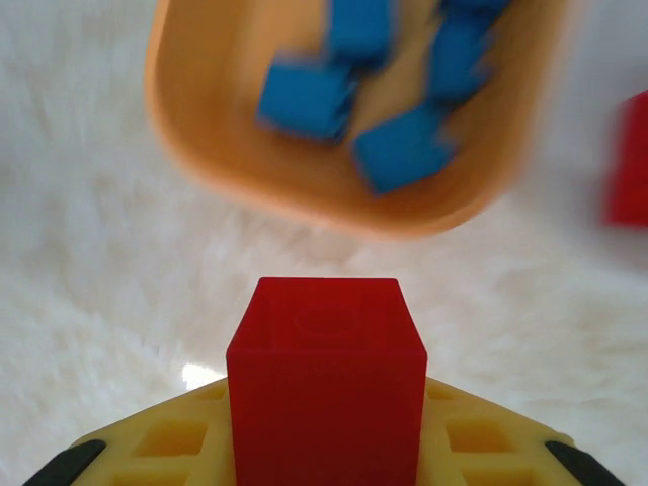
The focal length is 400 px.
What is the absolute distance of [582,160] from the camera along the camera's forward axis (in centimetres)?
20.8

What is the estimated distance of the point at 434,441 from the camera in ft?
0.206

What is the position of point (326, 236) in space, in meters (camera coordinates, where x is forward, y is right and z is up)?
(0.232, 0.001, 0.006)

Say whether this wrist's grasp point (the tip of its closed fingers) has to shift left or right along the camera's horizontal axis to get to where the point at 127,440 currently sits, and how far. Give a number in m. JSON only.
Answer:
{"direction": "left", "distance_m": 0.032}

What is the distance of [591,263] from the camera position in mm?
213

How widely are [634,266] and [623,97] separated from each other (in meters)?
0.089

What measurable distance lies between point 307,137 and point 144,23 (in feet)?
0.412

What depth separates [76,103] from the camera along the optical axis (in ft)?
0.819

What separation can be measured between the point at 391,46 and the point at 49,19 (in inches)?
8.64

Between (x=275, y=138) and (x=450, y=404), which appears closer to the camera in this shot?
(x=450, y=404)

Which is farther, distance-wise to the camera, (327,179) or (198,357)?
(198,357)

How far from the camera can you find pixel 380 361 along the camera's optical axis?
0.056 meters

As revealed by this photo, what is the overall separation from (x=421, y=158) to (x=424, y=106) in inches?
0.99

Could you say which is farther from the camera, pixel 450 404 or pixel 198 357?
pixel 198 357

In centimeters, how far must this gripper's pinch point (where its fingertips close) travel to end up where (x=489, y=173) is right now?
11.6

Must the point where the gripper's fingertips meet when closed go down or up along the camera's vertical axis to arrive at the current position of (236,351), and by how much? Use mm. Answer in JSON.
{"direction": "up", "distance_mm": 21}

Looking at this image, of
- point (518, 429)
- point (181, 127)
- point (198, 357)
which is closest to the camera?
point (518, 429)

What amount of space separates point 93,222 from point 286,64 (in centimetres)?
15.9

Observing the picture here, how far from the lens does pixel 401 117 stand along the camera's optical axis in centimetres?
18.9

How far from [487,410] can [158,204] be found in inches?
8.87

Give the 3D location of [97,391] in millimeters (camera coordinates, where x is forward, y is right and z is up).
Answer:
(257, -148, -94)

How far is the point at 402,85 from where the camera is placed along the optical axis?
8.60 inches

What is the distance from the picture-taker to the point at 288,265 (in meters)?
0.236

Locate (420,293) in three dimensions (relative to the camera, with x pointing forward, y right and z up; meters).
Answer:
(0.227, 0.055, -0.026)

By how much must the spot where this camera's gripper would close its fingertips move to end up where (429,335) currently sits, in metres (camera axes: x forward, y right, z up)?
(0.134, 0.060, -0.015)

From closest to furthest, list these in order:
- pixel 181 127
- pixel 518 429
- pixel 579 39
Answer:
pixel 518 429 < pixel 181 127 < pixel 579 39

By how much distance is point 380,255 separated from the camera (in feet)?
0.750
